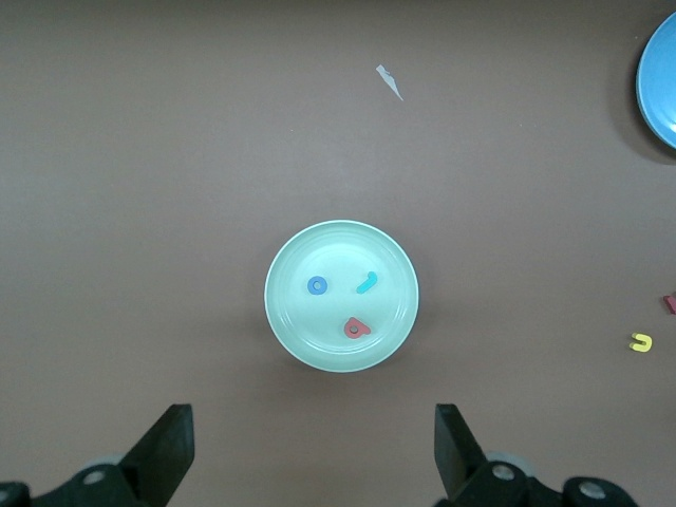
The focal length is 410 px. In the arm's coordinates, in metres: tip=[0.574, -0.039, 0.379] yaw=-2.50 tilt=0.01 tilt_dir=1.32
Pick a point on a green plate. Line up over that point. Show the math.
Green plate: at (341, 284)
Going straight down, the gripper lands at: (336, 278)
Gap right in the picture ≈ 0.007 m
Gap up in the picture ≈ -0.009 m
Picture right, in the arm's axes = (cos(yaw), sin(yaw)) = (cos(-2.50), sin(-2.50)) = (-0.801, -0.598)
Picture up, in the arm's axes = (-sin(yaw), cos(yaw)) = (0.598, -0.801)
Move = gap right × picture right + gap up × picture up = 0.007 × (-0.801, -0.598) + (-0.009) × (0.598, -0.801) = (-0.011, 0.003) m
Goal = tip + move = (0.574, -0.039) + (-0.011, 0.003) = (0.563, -0.036) m
Length of the move = √((-0.011)² + 0.003²) = 0.011 m
Lined up before moving (within 0.02 m)? 0.011 < 0.02, so yes
